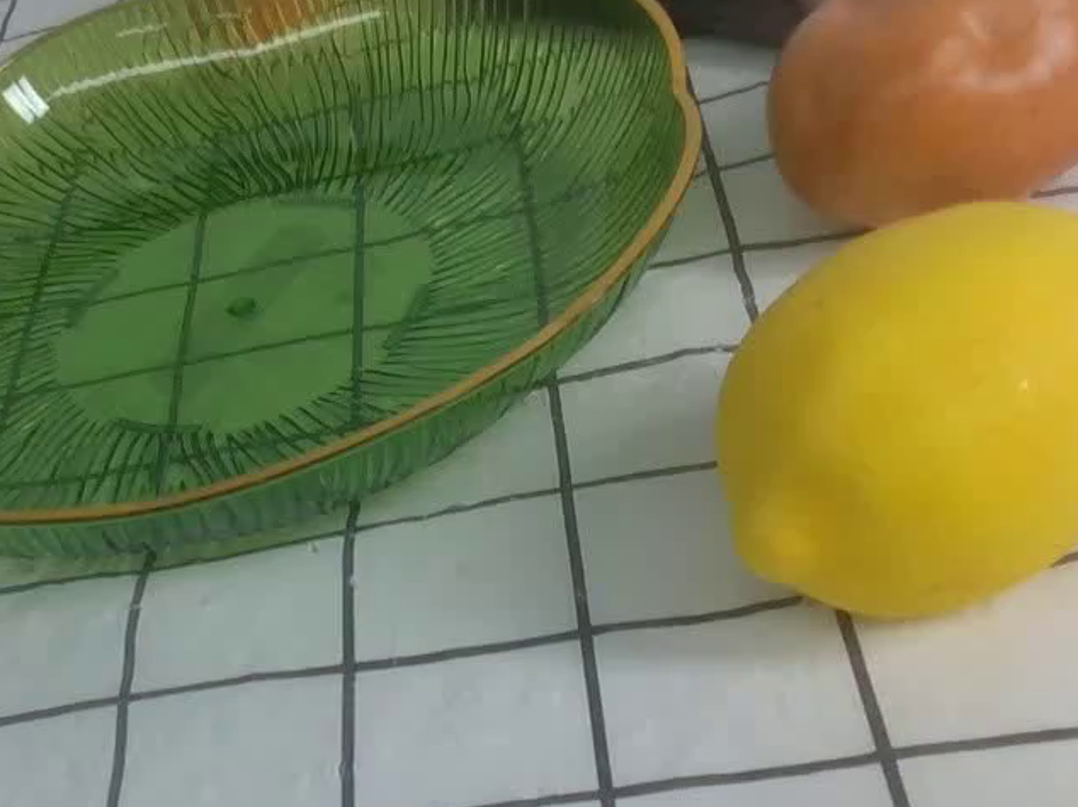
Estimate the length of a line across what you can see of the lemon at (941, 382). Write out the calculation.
Real size ≈ 6.5 cm
Opposite edges: (897, 222), (999, 589)
Size in the image = √((999 − 897)² + (589 − 222)²) = 381 px
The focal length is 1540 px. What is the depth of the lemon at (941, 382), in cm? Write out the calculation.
Distance from the camera = focal length × real size / size in the image = 1540 × 6.5 / 381 = 26.3 cm
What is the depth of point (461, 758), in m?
0.287
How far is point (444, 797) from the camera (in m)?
0.282
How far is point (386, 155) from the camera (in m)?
0.449
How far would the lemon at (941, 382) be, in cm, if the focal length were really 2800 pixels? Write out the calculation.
Distance from the camera = focal length × real size / size in the image = 2800 × 6.5 / 381 = 47.8 cm
